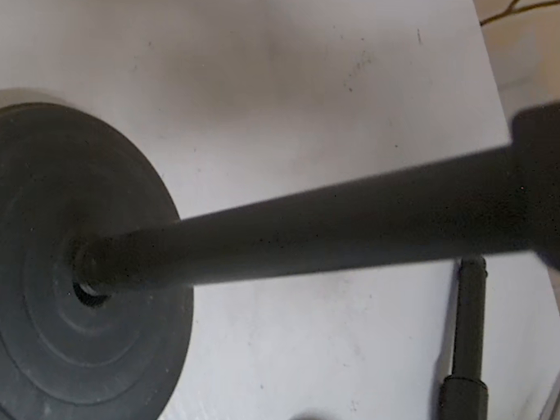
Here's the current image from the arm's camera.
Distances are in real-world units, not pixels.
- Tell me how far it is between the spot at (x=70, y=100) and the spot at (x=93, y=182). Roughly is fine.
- approx. 38 mm
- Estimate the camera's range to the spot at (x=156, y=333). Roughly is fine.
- approx. 183 mm
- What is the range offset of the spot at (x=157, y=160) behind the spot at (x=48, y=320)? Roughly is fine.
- approx. 75 mm
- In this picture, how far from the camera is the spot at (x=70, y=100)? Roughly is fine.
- approx. 189 mm
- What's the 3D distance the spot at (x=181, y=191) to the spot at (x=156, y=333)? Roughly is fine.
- approx. 68 mm
